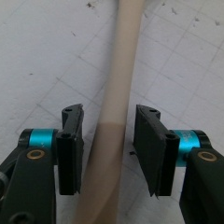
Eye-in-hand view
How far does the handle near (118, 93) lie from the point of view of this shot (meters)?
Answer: 0.100 meters
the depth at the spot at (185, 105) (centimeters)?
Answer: 12.5 centimeters
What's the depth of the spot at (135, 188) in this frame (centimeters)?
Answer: 10.7 centimeters
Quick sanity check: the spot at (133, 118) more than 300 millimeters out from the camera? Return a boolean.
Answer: false
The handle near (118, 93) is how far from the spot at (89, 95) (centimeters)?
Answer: 2.6 centimeters
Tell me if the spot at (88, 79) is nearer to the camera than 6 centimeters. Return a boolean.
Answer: false
